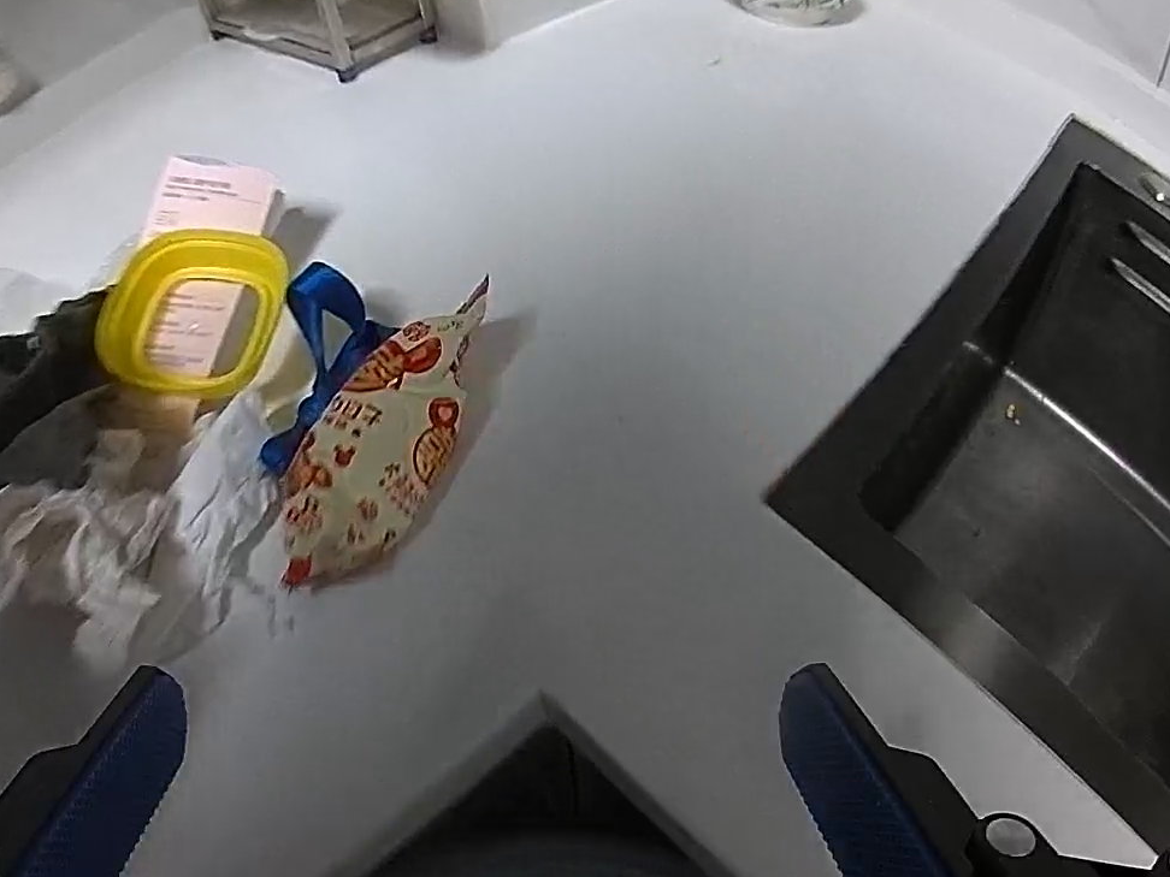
**With image rows numbered from the top starting at zero, is the row number of the blue strap seen at <321, 292> larger than that of the candy wrapper seen at <361, 472>?**
no

**Would the centre of the photo get closer to the metal rack seen at <348, 31> if the metal rack seen at <348, 31> were nudged slightly leftward?**
no

